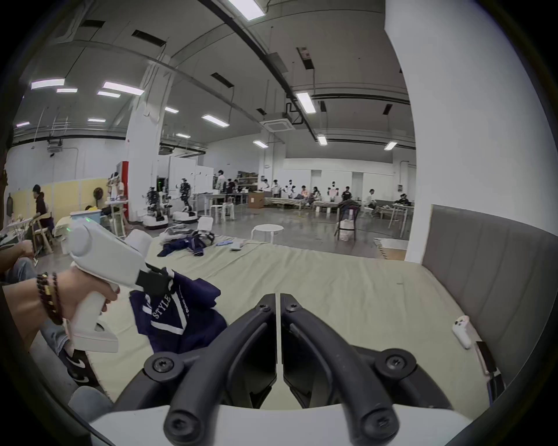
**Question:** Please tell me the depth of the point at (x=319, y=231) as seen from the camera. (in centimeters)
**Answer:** about 378.6 cm

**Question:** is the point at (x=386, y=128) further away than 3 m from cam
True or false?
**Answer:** true

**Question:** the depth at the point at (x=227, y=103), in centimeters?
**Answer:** about 481.1 cm

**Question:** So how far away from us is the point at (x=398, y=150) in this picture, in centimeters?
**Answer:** about 592.5 cm

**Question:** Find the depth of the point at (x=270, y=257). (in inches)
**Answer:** about 35.6 in

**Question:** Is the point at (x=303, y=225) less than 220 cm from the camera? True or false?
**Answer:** false

